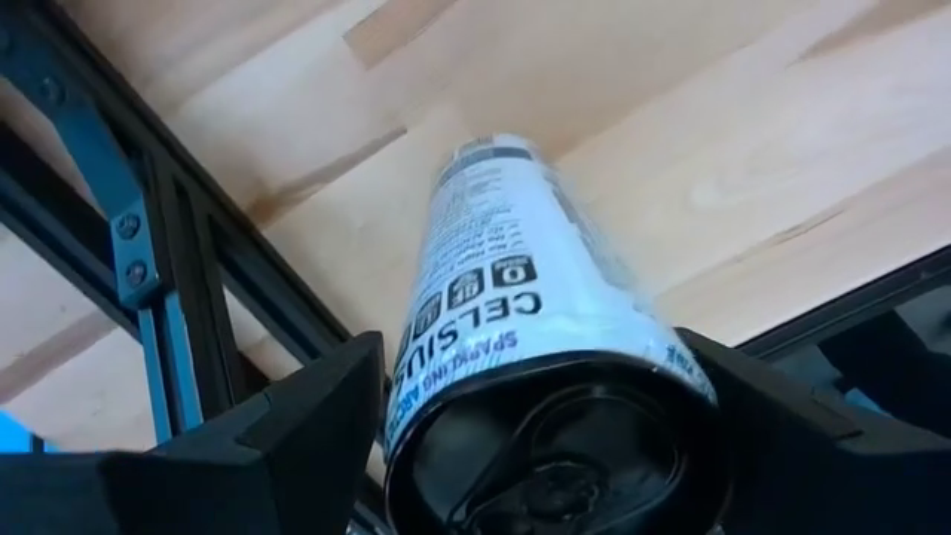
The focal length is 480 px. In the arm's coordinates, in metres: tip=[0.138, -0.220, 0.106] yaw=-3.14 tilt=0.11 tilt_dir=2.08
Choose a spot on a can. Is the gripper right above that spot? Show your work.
Can: at (553, 437)
Where the gripper would land: (523, 355)
Offset right in the image ≈ 0.001 m
Offset up in the image ≈ 0.007 m (measured parallel to the ground, though from here the point appears below the landing spot)
Image right, in the arm's axes = (cos(yaw), sin(yaw)) = (cos(-3.14), sin(-3.14)) = (-1.000, -0.002)
Image up, in the arm's axes = (-sin(yaw), cos(yaw)) = (0.002, -1.000)
Move = offset right * image right + offset up * image up = 0.001 * (-1.000, -0.002) + 0.007 * (0.002, -1.000) = (-0.001, -0.007) m
New position = tip + move = (0.138, -0.220) + (-0.001, -0.007) = (0.137, -0.227) m
Length of the move = sqrt((-0.001)^2 + (-0.007)^2) = 0.007 m
Lined up (within 0.02 m)? 0.007 < 0.02, so yes
